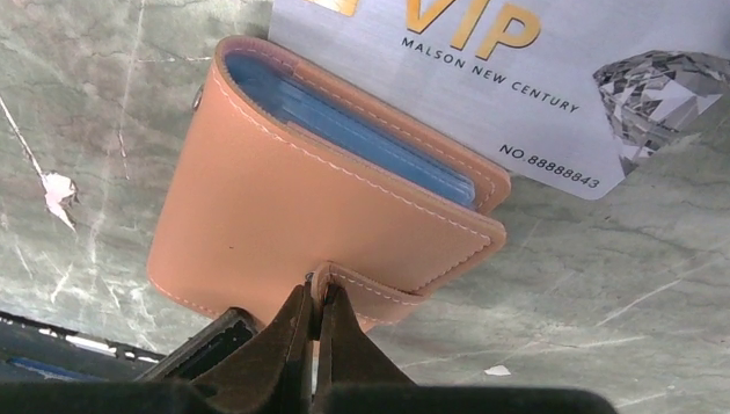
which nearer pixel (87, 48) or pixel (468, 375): pixel (87, 48)
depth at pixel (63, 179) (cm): 16.4
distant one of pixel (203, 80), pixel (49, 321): pixel (49, 321)
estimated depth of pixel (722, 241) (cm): 12.7
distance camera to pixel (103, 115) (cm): 13.7
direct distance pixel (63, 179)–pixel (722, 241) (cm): 19.4
